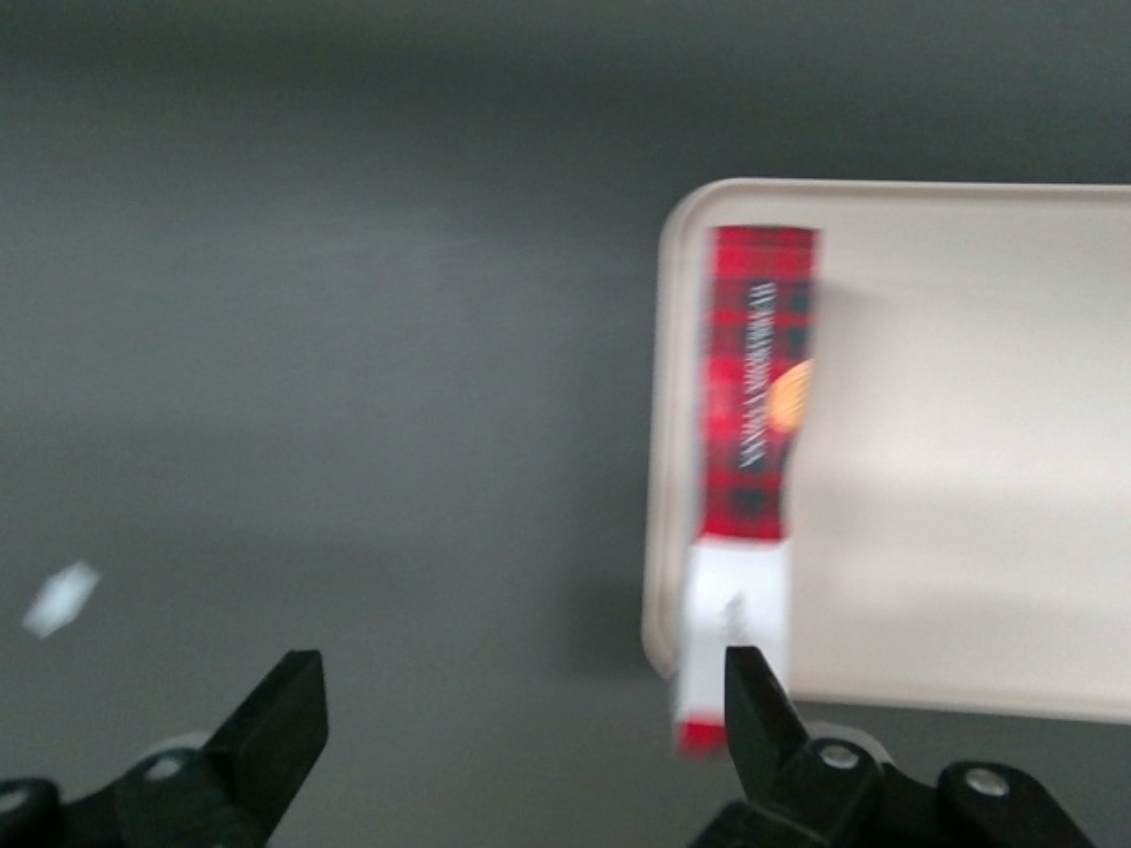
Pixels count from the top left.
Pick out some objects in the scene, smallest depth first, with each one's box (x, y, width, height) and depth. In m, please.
red plaid snack packet: [702, 226, 114, 315], 0.261 m
beige plastic tray: [643, 180, 488, 541], 0.355 m
small white paper piece: [23, 560, 78, 80], 0.414 m

